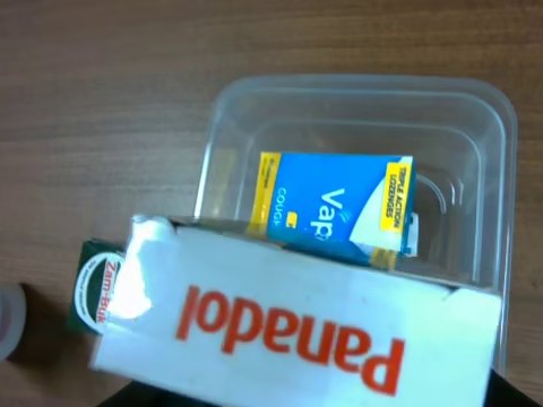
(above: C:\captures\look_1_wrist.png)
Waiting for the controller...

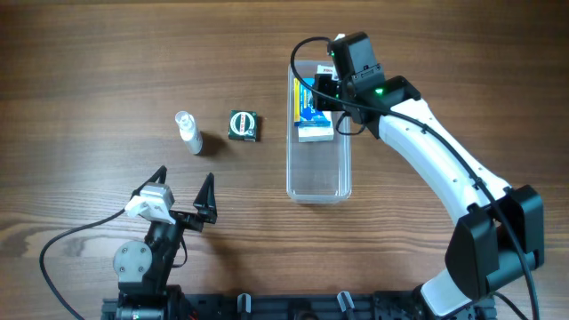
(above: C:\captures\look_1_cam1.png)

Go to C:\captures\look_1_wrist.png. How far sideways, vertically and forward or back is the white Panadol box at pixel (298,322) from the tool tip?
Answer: left 0.004 metres, then up 0.031 metres, then back 0.028 metres
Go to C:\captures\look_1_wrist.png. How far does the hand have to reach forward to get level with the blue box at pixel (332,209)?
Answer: about 0.087 metres
